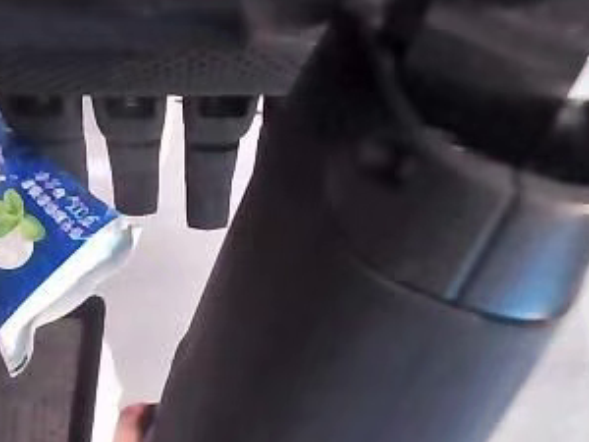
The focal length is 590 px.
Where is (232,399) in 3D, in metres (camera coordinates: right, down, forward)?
(-0.008, 0.024, 0.078)

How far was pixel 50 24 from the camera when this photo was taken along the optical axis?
0.188 feet

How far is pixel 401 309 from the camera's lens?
6.5cm

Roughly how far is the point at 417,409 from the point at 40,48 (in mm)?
60

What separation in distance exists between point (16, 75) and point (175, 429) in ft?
0.180

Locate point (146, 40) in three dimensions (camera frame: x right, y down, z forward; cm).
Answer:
(-1.6, -1.9, 6.3)

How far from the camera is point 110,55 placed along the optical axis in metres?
0.066

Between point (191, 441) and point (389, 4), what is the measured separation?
0.205 ft

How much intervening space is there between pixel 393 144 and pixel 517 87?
0.045ft

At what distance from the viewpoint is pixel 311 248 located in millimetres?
67

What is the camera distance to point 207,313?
0.272ft

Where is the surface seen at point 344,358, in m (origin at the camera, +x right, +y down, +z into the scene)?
(0.006, 0.016, 0.069)

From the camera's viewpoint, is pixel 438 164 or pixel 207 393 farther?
pixel 207 393

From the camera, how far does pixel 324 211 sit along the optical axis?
0.210ft

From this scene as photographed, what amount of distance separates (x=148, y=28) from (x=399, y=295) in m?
0.038

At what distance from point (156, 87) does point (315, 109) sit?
2.5 cm

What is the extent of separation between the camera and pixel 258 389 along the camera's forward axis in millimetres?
75

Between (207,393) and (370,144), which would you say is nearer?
(370,144)

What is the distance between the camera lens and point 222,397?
79 millimetres

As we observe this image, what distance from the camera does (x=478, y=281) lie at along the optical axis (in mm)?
65
